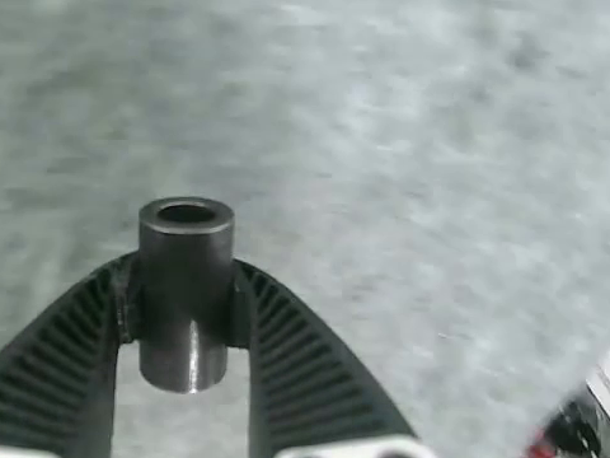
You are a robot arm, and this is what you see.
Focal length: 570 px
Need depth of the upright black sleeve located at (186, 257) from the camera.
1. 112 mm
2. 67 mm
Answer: 1.
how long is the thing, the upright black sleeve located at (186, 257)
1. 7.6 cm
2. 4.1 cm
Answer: 2.
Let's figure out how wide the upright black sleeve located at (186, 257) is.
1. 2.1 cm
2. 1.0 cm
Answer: 1.
